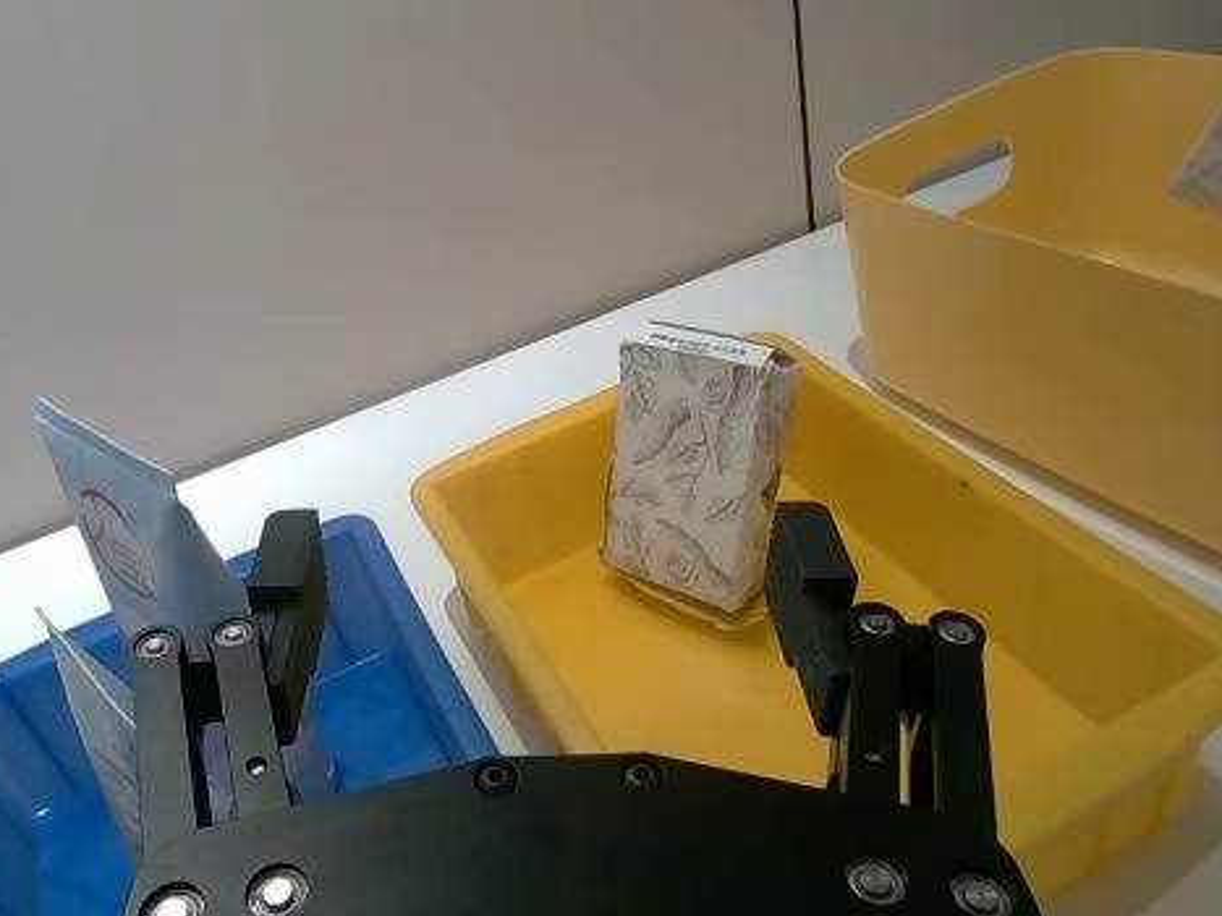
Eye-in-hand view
Determine the physical width of the carton at <702, 477>. 6.8 cm
How long is the carton at <702, 477> at its longest point? 11.0 cm
Let me know the depth of the carton at <702, 477>. 39.8 cm
